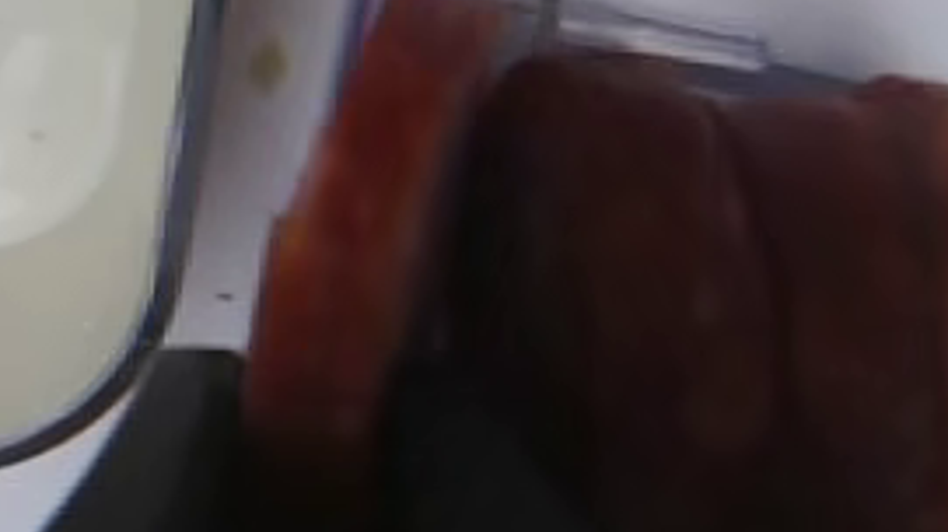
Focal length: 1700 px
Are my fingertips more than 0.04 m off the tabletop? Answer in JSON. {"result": true}
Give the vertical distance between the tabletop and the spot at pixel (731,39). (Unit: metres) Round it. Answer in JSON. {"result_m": 0.00}
